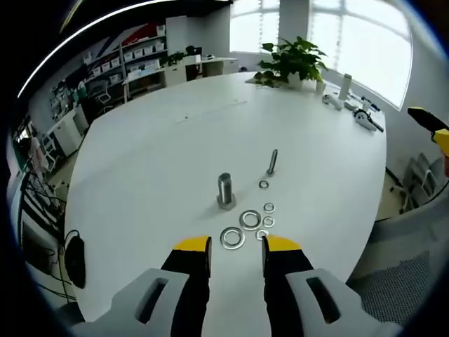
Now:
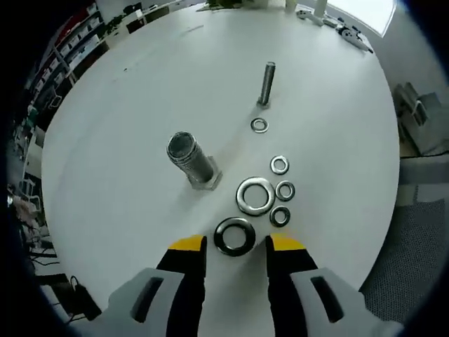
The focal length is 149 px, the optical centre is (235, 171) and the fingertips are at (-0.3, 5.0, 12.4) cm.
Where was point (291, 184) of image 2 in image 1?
[274, 219]
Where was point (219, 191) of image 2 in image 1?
[231, 212]
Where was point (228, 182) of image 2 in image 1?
[237, 209]
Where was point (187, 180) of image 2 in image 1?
[216, 200]
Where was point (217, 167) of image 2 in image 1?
[234, 199]
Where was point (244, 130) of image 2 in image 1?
[254, 186]
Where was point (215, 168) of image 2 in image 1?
[233, 199]
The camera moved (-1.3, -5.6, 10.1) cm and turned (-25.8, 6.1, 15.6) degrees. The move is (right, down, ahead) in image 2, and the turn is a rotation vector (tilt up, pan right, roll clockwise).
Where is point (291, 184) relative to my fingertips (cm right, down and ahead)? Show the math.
Match in image 1: (274, 219)
Lens distortion: too large to triangulate
Depth by eye ≈ 13.5 cm
Right of the camera ≈ 5.4 cm
Down from the camera ≈ 1.2 cm
Offset = (right, down, depth) − fingertips = (5.4, 1.2, 13.5) − (-0.3, 5.0, 12.4) = (5.7, -3.8, 1.1) cm
Between the fingers? no
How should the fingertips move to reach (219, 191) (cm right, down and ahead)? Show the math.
Match in image 1: (231, 212)
Lens distortion: small
Corrected for the turn = (231, 212) rotated by (25.8, -6.1, -15.6) degrees = (217, 146)
Disparity in y = 146 − 191 = -45 px
Pixels from centre = 146 − 171 = -25 px
Depth = (focal length × move down − pixels from centre × move ahead) / disparity = (149 × (-5.6) − (-25) × 10.1) / (-45) = (-834.4 − (-252.5)) / (-45) = -581.9 / (-45) = 12.9 cm
Right of the camera = (x − centre x) × depth / focal length = (219 − 235) × 12.9 / 149 = -1.4 cm
Down from the camera = (y − centre y) × depth / focal length = (191 − 171) × 12.9 / 149 = 1.7 cm
Offset = (right, down, depth) − fingertips = (-1.4, 1.7, 12.9) − (-0.3, 5.0, 12.4) = (-1.1, -3.3, 0.5) cm
Between the fingers? no
